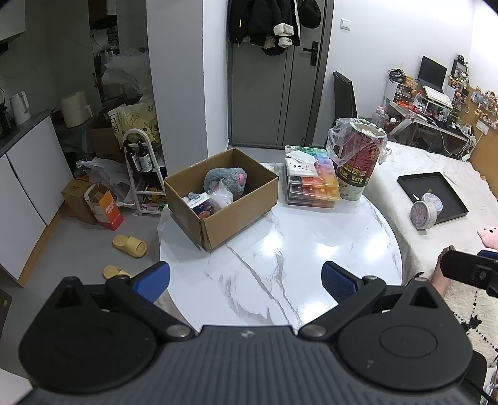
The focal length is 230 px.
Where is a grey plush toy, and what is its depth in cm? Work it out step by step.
Pixel: (234, 179)
Opposite edges: (205, 175), (244, 185)
Span in the image = sqrt((244 - 205)^2 + (185 - 175)^2) = 40 px
Real span: about 9.4 cm
Depth = focal length * real span / span in the image = 230 * 9.4 / 40 = 54.0 cm
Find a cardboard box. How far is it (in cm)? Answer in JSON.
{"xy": [260, 196], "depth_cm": 47.8}
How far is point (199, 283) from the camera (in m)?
0.417
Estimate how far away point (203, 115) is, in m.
1.012
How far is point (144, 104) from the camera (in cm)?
101.1
